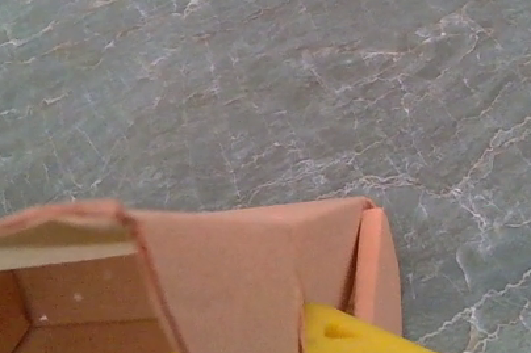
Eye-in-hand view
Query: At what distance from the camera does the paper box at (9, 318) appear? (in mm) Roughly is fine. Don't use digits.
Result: one hundred eighty-eight millimetres
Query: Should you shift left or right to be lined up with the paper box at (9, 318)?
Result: left
